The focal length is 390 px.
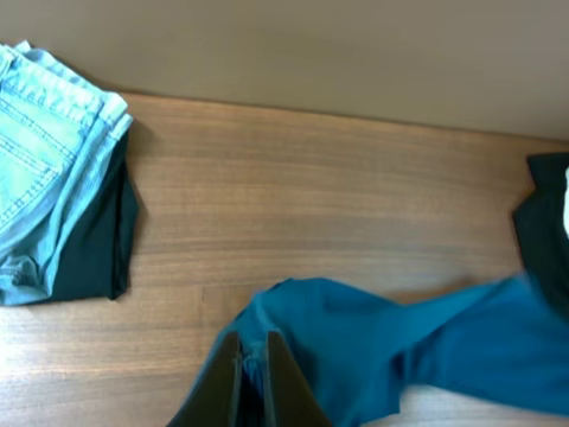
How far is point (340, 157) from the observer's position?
62.4cm

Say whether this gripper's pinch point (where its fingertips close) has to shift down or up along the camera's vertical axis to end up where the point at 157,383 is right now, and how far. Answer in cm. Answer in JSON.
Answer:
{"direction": "down", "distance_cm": 16.3}

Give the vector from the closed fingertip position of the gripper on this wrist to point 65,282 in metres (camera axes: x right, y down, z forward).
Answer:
(-0.235, 0.043, 0.314)

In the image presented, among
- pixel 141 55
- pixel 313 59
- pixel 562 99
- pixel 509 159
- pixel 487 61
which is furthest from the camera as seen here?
pixel 509 159

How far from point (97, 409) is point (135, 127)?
0.360m

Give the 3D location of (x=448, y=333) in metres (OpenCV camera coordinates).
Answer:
(0.218, 0.161, 0.527)

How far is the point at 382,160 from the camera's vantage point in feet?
2.128

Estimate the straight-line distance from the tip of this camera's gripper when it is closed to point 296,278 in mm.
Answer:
440

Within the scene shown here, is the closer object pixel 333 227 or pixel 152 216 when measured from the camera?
pixel 152 216

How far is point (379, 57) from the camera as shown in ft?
1.731

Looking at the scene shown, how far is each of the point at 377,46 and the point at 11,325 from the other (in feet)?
1.817

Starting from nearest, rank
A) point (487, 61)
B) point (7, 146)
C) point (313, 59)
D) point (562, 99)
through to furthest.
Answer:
point (7, 146)
point (313, 59)
point (487, 61)
point (562, 99)

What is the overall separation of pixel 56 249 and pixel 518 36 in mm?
626

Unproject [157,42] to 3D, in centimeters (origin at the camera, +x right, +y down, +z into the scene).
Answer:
(-15.5, -20.8, 45.6)

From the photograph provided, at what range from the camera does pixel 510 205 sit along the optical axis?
0.705 metres

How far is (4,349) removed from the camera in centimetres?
39.4

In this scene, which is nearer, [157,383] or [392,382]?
[157,383]

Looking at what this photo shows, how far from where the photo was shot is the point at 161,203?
0.506 metres

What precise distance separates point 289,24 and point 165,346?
1.344ft

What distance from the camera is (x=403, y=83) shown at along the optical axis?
58.8 centimetres

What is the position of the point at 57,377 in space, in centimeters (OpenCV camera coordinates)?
(-25.0, 18.1, 40.2)

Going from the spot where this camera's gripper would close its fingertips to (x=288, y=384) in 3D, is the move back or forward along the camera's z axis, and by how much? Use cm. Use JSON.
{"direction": "back", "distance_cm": 2.8}

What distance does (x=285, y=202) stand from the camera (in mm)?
564

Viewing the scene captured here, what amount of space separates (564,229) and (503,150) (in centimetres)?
17.5

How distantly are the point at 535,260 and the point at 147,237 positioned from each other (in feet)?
2.052

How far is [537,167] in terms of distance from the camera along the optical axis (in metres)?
0.752
